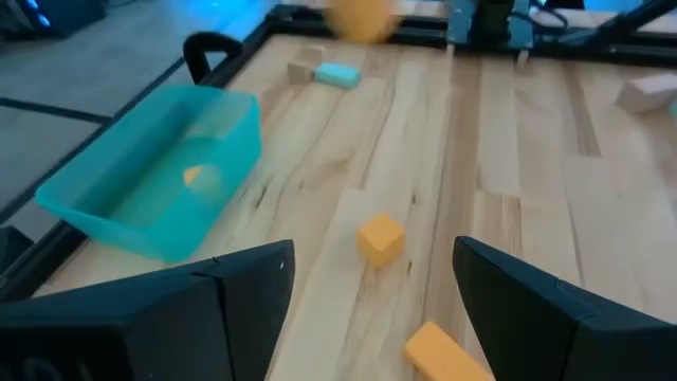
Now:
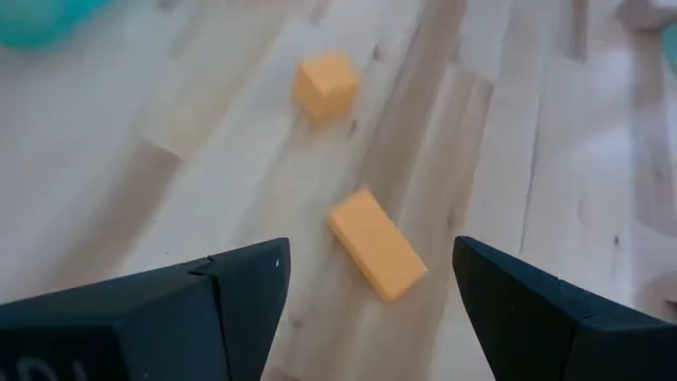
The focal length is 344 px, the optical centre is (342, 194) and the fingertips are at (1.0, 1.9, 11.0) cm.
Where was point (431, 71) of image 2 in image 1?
[462, 201]
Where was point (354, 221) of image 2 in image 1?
[427, 351]
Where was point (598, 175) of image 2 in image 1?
[650, 255]
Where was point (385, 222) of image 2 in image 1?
[454, 348]
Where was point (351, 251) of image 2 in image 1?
[430, 378]
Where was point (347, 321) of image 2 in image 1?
out of view
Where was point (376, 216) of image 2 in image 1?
[443, 343]
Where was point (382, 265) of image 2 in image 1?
out of view
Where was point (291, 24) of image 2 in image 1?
[345, 194]
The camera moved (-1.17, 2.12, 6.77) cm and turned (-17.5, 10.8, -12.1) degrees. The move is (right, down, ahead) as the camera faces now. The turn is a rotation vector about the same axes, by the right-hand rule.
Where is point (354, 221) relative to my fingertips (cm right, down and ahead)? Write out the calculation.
Same point in image 1: (427, 351)
Lens distortion: small, but the point shifts too little to triangulate reliably
Depth by eye ~ 20.1 cm
Right of the camera = (x - centre x) * depth / focal length = (354 - 342) * 20.1 / 344 = 0.7 cm
Down from the camera = (y - centre y) * depth / focal length = (221 - 194) * 20.1 / 344 = 1.6 cm
From the fingertips = (right, down, depth) - fingertips = (0.7, 1.6, 20.1) - (1.0, 1.9, 11.0) = (-0.3, -0.3, 9.1) cm
Between the fingers? no
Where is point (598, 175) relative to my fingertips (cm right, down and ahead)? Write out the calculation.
Same point in image 1: (650, 255)
Lens distortion: small
With the camera's turn undone = (650, 255) rotated by (17.5, -10.8, 12.1) degrees = (537, 196)
Disparity in x = 537 - 598 = -61 px
Pixels from centre = 537 - 342 = 195 px
Depth = (focal length * move right - pixels from centre * move ahead) / disparity = (344 * (-1.17) - 195 * 6.77) / (-61) = (-402.48 - 1320.15) / (-61) = -1722.63 / (-61) = 28.2 cm
Right of the camera ~ 21.3 cm
Down from the camera ~ -1.6 cm
From the fingertips = (right, down, depth) - fingertips = (21.3, -1.6, 28.2) - (1.0, 1.9, 11.0) = (20.3, -3.5, 17.2) cm
Between the fingers? no
